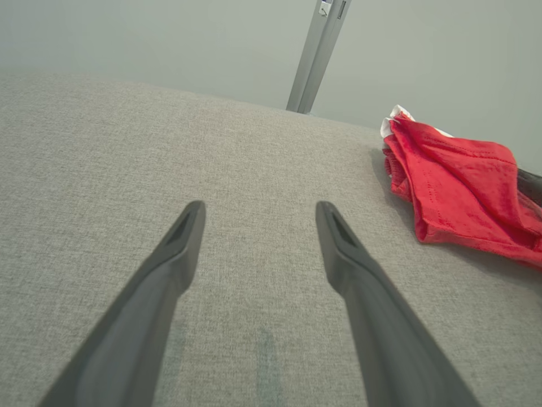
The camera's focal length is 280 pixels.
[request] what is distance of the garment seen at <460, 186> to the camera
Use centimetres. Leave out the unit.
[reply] 24
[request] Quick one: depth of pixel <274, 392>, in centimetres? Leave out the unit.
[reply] 14
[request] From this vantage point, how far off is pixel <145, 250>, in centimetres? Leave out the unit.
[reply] 17
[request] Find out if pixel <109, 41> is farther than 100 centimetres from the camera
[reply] No.
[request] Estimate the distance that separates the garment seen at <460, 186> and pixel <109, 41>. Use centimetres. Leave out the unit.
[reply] 71
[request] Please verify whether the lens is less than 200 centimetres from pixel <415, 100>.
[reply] Yes.
